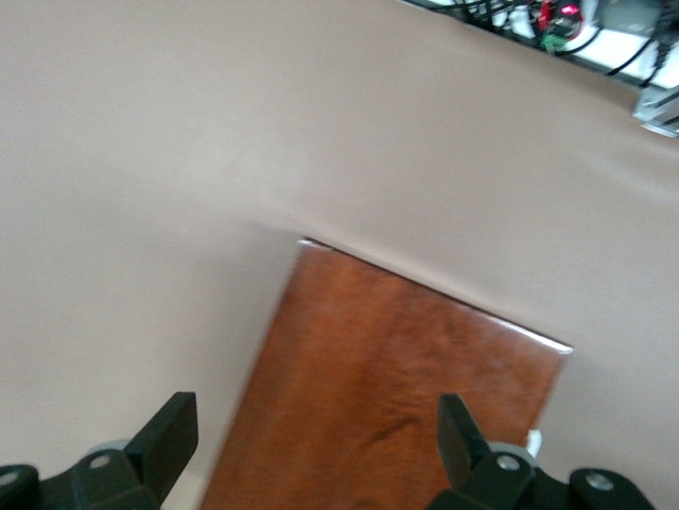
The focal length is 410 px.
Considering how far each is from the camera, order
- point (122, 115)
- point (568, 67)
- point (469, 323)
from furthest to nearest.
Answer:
point (122, 115) > point (568, 67) > point (469, 323)

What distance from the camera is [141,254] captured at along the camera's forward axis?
0.622 meters

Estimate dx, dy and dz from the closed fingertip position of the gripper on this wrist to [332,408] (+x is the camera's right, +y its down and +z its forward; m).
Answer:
(0.001, 0.075, 0.216)

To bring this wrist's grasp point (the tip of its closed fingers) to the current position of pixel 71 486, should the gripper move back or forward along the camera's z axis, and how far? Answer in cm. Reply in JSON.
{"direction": "back", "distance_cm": 6.7}

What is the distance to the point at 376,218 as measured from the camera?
22.96 inches

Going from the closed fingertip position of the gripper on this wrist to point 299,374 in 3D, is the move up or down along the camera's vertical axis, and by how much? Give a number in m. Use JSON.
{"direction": "down", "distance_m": 0.045}

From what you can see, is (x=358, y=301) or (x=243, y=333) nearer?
(x=358, y=301)

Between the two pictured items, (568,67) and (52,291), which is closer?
(568,67)

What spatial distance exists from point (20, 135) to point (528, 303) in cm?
80.6

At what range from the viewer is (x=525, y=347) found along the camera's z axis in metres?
0.361

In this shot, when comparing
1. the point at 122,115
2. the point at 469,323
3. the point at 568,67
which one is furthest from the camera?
the point at 122,115

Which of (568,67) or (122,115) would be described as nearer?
(568,67)

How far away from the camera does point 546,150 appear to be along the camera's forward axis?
22.00 inches

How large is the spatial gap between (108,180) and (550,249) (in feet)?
2.148

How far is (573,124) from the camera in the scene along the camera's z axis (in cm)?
55.5

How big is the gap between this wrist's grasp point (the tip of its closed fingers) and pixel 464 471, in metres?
0.065

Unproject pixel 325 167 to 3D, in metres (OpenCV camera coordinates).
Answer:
(-0.025, -0.132, 0.590)

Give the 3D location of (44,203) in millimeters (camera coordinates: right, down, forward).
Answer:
(-468, -88, 637)

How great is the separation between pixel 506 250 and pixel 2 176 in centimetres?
77.6

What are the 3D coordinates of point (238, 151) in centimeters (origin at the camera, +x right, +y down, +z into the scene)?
(-15.4, -15.9, 60.3)

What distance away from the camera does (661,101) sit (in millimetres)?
520

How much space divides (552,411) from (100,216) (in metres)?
0.721

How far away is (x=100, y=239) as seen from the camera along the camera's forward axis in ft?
2.063

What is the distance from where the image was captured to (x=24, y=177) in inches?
25.20

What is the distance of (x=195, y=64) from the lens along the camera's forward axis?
1.995 ft

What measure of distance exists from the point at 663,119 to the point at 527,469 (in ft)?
1.986

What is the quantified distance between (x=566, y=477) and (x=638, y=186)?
0.409 meters
